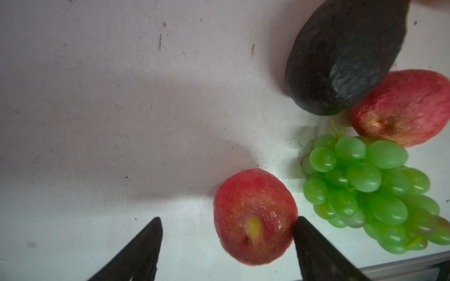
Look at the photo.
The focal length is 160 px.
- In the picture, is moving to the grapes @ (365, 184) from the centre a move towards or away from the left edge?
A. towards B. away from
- B
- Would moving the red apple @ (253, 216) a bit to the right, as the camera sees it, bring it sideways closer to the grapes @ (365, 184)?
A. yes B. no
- A
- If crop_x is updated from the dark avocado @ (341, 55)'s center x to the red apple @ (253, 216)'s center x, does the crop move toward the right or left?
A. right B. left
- B
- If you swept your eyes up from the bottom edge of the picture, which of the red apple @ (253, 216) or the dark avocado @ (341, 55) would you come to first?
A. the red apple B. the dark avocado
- A
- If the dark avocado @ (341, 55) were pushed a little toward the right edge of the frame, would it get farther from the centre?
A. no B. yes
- B
